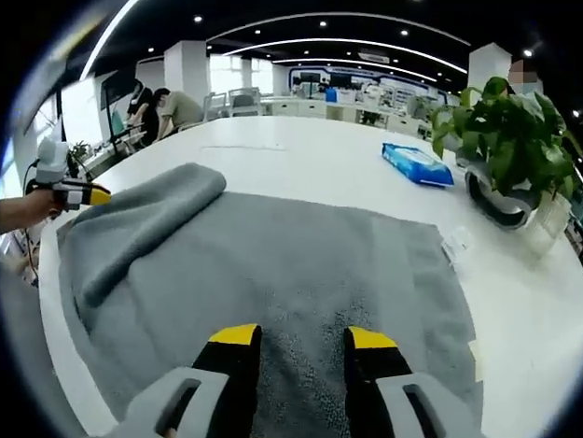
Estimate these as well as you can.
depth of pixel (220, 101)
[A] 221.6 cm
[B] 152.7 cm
A
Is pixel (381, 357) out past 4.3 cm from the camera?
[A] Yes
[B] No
A
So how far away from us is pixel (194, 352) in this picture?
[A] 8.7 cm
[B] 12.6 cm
A
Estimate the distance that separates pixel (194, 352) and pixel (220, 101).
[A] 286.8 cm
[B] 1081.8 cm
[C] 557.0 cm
A
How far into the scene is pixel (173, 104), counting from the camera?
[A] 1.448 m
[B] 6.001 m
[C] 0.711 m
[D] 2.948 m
A
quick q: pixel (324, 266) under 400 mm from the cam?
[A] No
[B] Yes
B
